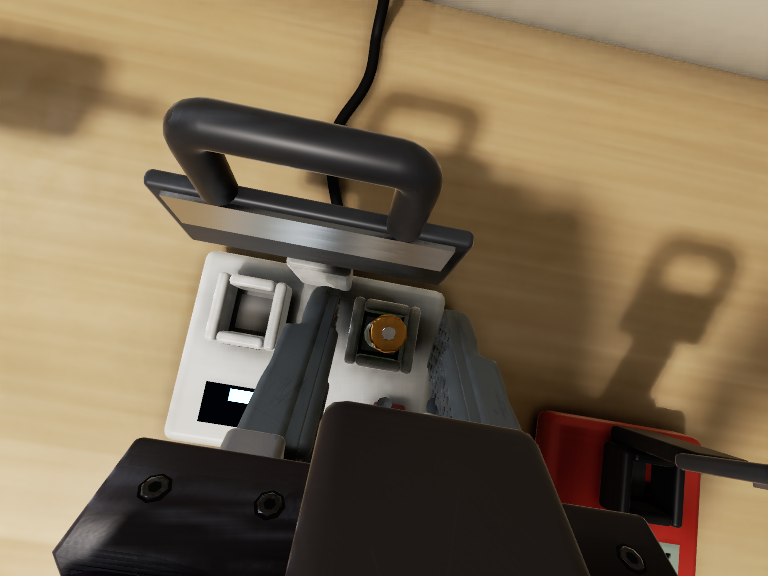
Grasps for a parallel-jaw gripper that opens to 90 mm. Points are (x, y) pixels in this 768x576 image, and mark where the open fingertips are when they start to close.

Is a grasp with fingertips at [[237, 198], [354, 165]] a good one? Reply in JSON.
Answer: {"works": false, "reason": "too_narrow"}

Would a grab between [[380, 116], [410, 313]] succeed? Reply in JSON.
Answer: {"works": true}

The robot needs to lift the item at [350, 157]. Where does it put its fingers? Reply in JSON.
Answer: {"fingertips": [[320, 93], [323, 304]]}

